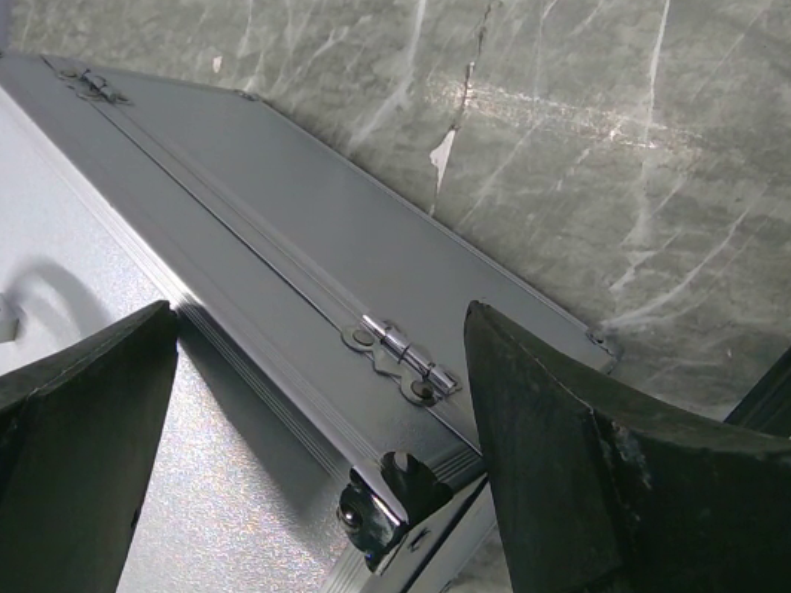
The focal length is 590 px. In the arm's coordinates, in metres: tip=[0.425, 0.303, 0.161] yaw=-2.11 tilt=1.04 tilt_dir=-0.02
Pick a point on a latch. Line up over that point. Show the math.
Latch: pixel (427, 382)
Going straight down, the gripper lands at: (375, 305)
Offset right in the image ≈ 0.021 m
Offset up in the image ≈ -0.017 m
Image right, in the arm's axes = (cos(yaw), sin(yaw)) = (cos(-2.11), sin(-2.11)) = (-0.513, -0.858)
Image up, in the arm's axes = (-sin(yaw), cos(yaw)) = (0.858, -0.513)
Move = offset right × image right + offset up × image up = 0.021 × (-0.513, -0.858) + (-0.017) × (0.858, -0.513) = (-0.025, -0.009) m
New position = tip + move = (0.425, 0.303) + (-0.025, -0.009) = (0.400, 0.294) m
Length of the move = √((-0.025)² + (-0.009)²) = 0.027 m
Lined up before moving (within 0.02 m)? 0.027 ≥ 0.02, so no
